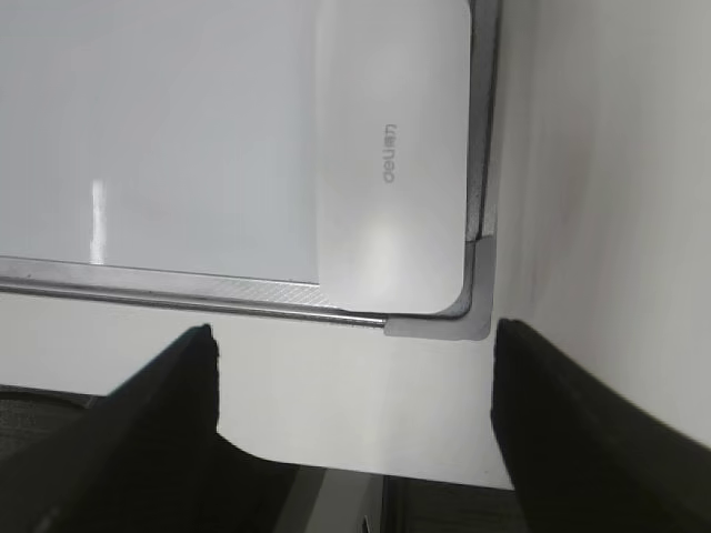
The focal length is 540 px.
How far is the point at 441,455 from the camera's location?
27.2cm

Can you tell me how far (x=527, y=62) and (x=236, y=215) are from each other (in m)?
0.153

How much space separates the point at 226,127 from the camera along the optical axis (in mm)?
263

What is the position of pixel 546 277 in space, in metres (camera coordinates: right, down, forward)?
(0.088, 0.014, 0.256)

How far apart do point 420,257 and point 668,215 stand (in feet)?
0.373

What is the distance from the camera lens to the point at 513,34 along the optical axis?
244mm

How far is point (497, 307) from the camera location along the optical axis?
260 mm

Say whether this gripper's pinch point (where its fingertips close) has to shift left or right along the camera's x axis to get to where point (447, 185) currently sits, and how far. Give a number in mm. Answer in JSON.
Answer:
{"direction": "right", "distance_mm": 38}

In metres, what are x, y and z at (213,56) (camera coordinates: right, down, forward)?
(-0.068, -0.090, 0.260)

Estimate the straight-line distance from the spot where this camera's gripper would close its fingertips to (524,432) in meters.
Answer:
0.038

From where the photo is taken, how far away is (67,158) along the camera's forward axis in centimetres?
27.6

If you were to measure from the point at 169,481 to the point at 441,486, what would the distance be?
216mm

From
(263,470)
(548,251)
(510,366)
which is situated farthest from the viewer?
(263,470)

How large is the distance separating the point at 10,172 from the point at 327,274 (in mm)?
178

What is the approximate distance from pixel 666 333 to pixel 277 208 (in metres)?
0.189

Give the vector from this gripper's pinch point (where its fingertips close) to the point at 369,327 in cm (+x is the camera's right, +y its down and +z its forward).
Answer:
(0.7, 1.5, 14.8)

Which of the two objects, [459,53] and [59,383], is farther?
[59,383]

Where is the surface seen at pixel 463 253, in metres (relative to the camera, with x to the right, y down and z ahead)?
(0.044, 0.003, 0.226)

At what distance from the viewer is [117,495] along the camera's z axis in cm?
7.1

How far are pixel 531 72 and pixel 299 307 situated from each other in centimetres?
15.3

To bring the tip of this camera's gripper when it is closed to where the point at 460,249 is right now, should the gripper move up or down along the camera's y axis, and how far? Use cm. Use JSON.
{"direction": "up", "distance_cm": 2.4}

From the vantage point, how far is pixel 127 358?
0.291 metres

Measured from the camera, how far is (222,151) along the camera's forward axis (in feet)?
0.866

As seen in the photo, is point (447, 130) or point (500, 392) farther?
point (447, 130)

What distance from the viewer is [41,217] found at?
282mm

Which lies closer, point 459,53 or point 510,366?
point 510,366

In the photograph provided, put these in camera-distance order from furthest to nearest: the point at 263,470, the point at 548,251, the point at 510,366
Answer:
1. the point at 263,470
2. the point at 548,251
3. the point at 510,366
